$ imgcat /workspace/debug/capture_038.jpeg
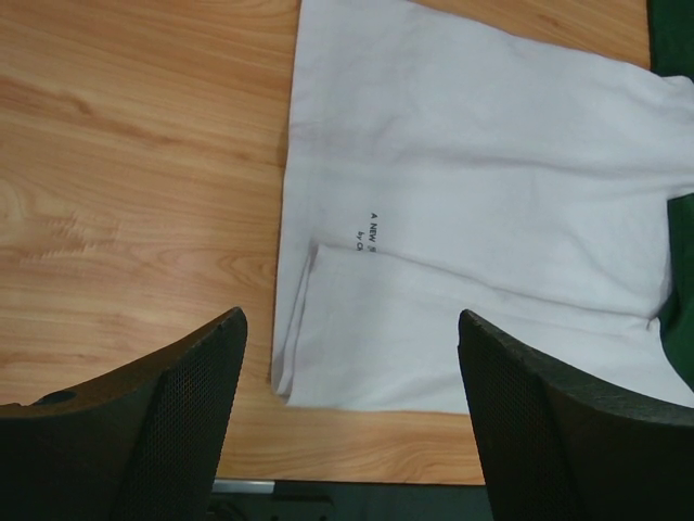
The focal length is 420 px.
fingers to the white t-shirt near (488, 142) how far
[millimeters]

291

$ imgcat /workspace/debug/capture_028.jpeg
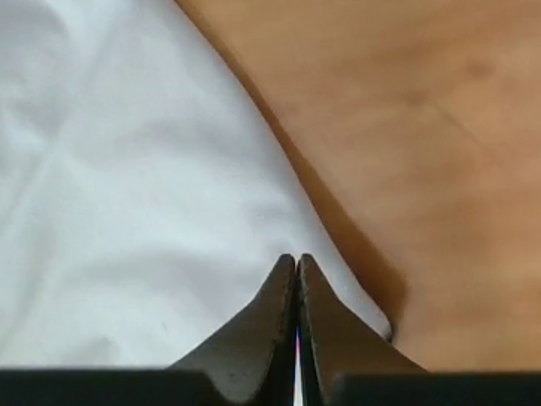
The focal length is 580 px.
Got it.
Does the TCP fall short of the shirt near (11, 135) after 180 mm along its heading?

no

